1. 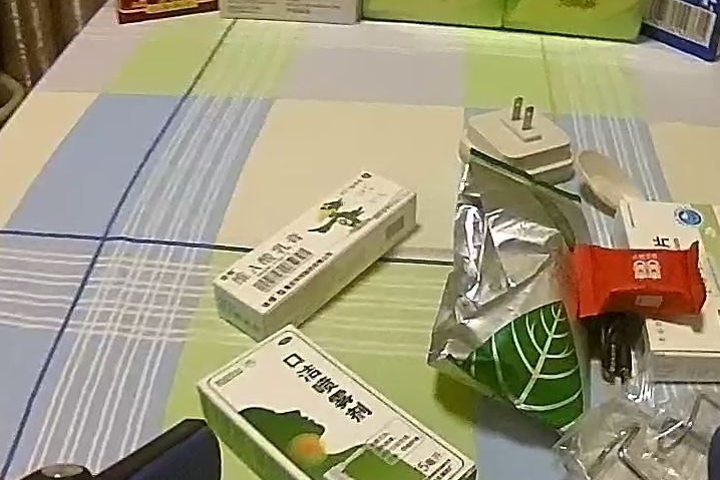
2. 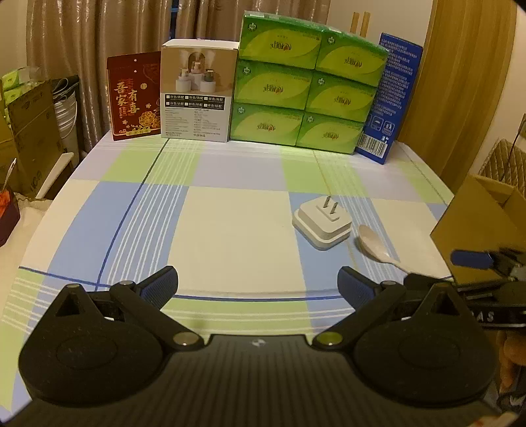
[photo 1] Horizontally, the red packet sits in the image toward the right.
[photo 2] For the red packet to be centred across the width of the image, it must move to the right.
